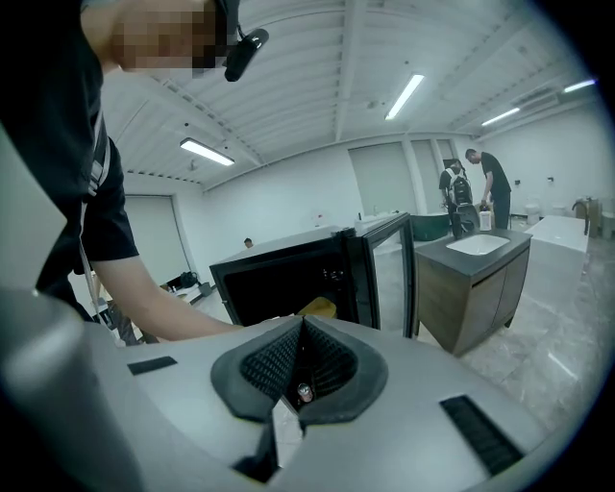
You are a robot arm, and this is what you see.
How far away from the viewer does the spot at (x=354, y=131) sit, in m? A rough figure will do. Just the number.
3.0
depth of the spot at (x=285, y=228)
Use m. A rough figure will do. Just the number.
3.6
Between the spot at (x=221, y=304) and the spot at (x=298, y=220), what's closest to the camera?
spot at (x=221, y=304)
checking depth order, the spot at (x=211, y=307) or the spot at (x=306, y=214) nearer the camera?
spot at (x=211, y=307)
Would you say the spot at (x=295, y=120) sits under 1m away from the camera? Write 1 for yes and 0 for no.
0
How far from the spot at (x=211, y=307) is the spot at (x=306, y=214), in m? A rough figure will do. Just the number.
2.9
